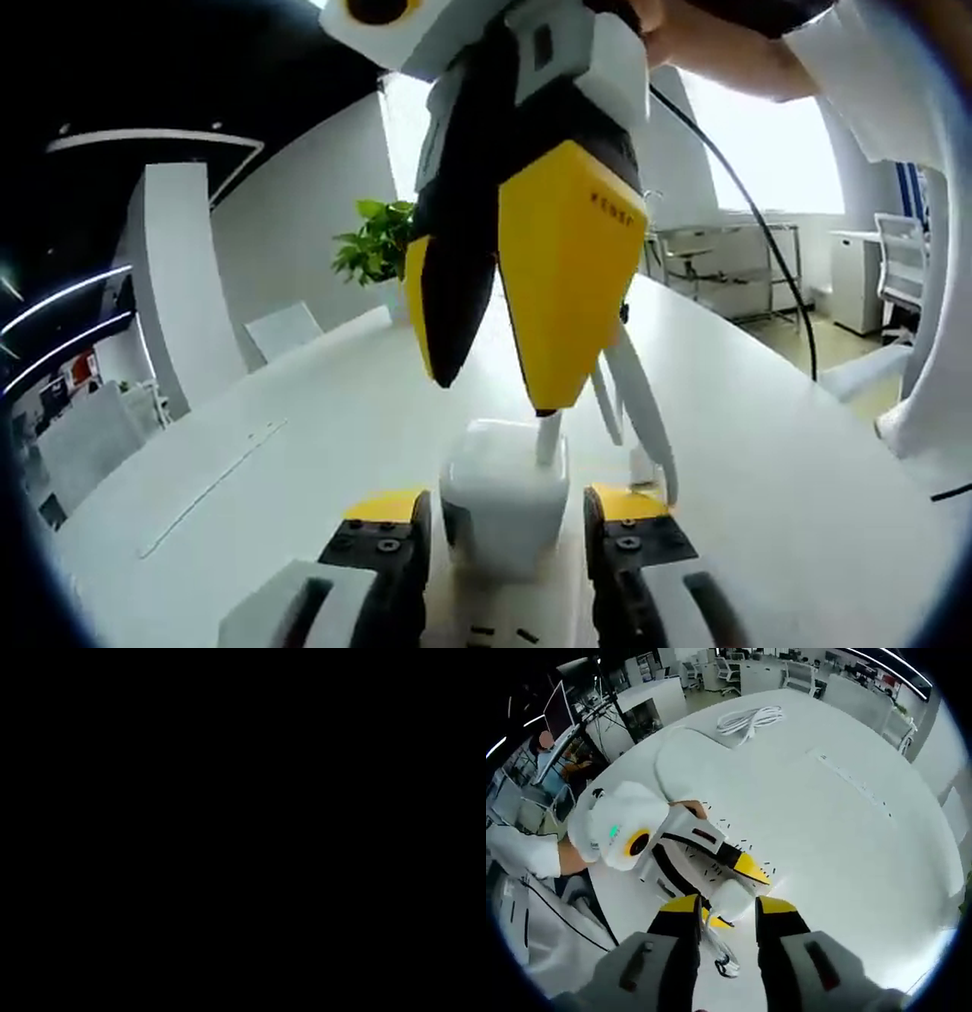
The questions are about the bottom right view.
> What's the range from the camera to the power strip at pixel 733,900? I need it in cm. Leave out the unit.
14.0
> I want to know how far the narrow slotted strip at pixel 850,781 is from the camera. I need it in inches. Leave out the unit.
11.1
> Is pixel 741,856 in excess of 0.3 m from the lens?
No.
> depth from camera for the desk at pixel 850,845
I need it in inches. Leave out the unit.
8.6
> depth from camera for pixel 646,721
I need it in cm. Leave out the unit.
152.8
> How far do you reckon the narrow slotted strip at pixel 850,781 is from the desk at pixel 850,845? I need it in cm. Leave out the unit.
17.0
